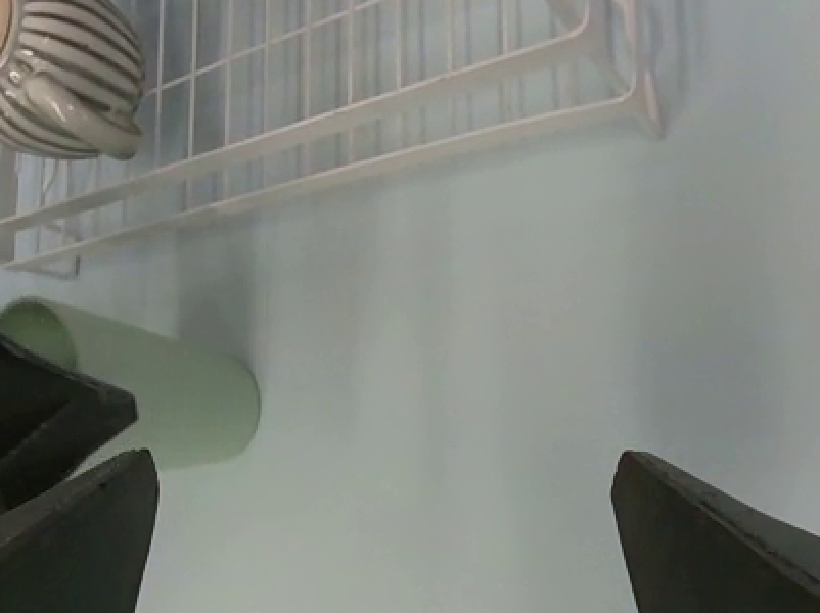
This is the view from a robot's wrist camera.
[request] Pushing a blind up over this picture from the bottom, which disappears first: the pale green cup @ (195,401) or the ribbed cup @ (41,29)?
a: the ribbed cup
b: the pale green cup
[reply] b
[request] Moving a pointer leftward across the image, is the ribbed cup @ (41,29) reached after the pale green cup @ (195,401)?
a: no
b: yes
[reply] b
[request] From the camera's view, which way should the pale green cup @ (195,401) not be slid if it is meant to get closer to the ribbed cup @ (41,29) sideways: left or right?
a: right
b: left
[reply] a
